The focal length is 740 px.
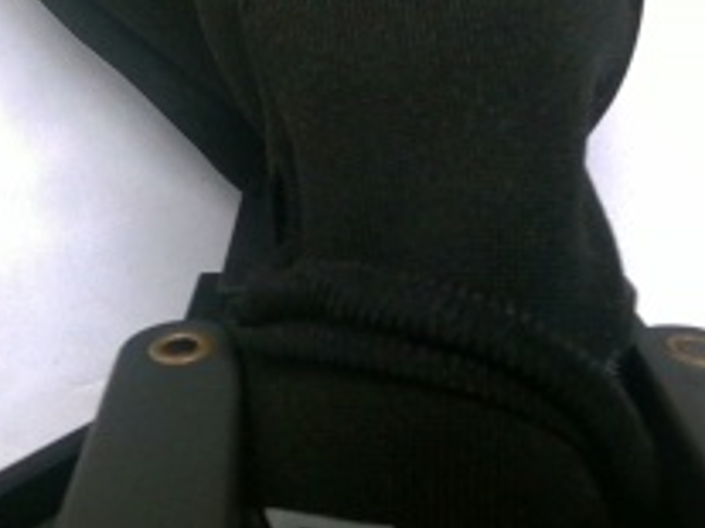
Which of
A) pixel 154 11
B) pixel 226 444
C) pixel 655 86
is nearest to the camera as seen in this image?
pixel 226 444

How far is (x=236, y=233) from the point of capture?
0.364ft

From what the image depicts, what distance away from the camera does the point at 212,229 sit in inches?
4.67

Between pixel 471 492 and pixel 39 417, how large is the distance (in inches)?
2.90

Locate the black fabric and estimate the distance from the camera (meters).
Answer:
(424, 103), 0.072 meters

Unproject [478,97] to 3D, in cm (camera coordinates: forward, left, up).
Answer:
(7.1, -1.2, 1.6)

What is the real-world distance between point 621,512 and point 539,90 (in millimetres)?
41

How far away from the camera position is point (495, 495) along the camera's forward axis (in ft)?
0.210

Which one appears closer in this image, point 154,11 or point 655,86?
point 154,11

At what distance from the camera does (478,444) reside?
0.212ft

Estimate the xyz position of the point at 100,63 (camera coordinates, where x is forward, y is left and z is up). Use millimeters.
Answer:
(121, 42, 33)

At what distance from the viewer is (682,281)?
0.121m

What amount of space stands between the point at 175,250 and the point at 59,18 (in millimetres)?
42

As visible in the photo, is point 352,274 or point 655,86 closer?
point 352,274

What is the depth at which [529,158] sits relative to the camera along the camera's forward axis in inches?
2.81

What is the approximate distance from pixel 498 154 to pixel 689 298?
0.066 meters

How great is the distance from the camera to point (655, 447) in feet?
0.235

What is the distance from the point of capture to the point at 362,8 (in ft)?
0.237
